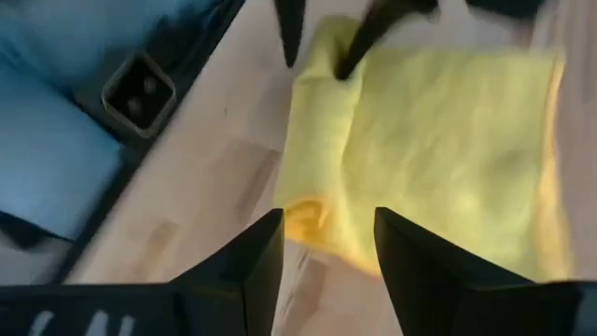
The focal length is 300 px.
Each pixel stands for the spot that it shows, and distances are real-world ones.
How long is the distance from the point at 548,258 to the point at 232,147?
19.2 cm

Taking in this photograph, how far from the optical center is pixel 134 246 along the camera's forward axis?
20.2 centimetres

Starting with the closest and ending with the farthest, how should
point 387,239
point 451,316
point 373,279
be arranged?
1. point 451,316
2. point 387,239
3. point 373,279

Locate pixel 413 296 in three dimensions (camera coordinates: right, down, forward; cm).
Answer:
(2.9, 3.2, 7.7)

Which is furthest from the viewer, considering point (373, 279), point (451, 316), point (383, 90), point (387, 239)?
point (383, 90)

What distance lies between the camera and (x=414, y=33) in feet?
0.73

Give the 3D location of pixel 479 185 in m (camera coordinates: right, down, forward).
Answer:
(0.097, 0.009, 0.164)

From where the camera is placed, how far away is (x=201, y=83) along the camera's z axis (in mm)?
247

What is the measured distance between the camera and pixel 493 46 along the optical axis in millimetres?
204

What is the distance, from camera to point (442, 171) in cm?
17.1

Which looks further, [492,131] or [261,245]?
[492,131]

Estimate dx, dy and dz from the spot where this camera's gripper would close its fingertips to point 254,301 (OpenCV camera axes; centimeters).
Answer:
(-2.1, 1.0, -4.3)

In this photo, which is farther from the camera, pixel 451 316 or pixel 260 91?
pixel 260 91

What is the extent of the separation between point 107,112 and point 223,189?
0.281 feet

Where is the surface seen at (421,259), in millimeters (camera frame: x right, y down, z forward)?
(29, 22, 72)

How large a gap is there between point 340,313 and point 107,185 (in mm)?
191

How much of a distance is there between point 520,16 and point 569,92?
0.07 metres

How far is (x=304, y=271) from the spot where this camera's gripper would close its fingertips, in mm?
74

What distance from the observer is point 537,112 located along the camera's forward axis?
0.17m

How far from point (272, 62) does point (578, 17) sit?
0.21 m

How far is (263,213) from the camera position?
7.52 inches

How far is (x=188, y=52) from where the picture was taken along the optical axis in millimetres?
256

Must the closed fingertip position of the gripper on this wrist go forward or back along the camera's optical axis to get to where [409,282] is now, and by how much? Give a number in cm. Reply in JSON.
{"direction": "back", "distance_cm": 3.0}

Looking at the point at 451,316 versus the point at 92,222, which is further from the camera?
the point at 92,222

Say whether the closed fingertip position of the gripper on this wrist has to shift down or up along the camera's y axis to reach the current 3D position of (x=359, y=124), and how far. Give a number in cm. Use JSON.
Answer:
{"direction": "up", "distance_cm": 4.7}

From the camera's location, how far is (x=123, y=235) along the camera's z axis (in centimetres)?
20.7

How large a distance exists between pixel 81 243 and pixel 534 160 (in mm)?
291
